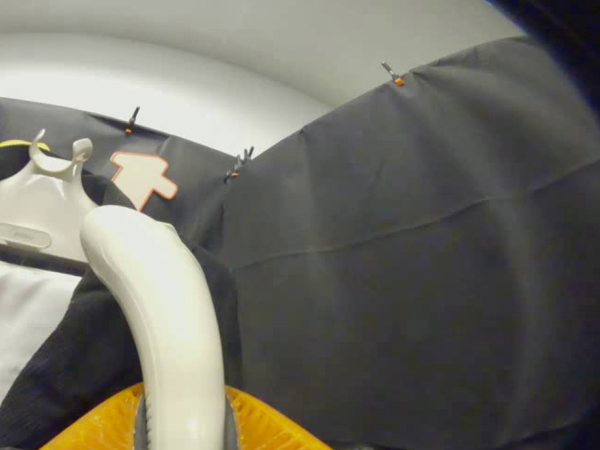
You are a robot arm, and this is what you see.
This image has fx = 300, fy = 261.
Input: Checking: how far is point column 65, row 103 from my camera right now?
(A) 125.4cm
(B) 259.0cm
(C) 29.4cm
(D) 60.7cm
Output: (D)
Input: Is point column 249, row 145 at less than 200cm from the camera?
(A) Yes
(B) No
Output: (A)
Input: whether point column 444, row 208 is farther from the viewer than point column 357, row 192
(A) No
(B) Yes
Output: (A)
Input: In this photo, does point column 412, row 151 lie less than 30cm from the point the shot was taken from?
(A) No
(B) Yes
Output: (A)
